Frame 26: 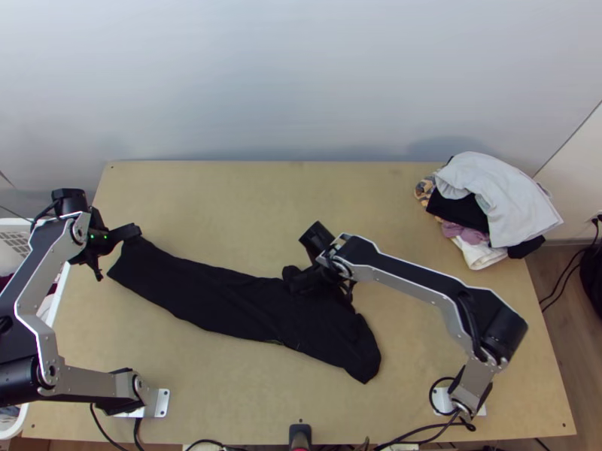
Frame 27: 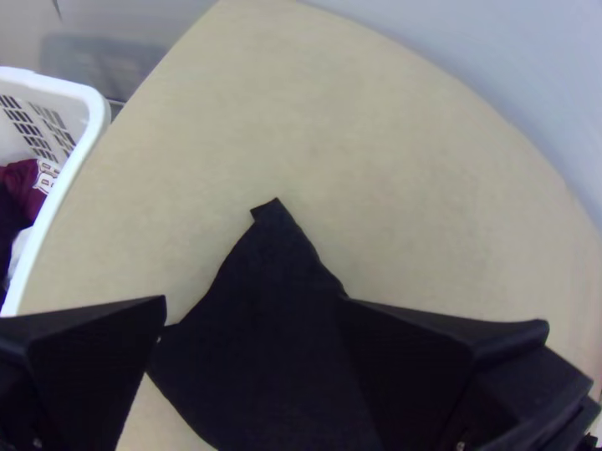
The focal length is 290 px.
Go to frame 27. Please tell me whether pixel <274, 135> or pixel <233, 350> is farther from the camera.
pixel <274, 135>

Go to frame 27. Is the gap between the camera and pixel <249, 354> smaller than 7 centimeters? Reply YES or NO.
NO.

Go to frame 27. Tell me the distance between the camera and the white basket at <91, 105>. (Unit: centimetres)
19.5

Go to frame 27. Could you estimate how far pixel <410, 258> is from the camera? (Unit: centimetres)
21.6

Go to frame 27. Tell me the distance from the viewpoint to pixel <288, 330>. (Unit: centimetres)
18.0

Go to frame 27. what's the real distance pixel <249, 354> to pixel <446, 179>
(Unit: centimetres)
22.5

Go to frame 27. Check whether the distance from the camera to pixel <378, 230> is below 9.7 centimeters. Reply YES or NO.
NO.

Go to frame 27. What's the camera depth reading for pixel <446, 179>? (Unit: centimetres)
24.7

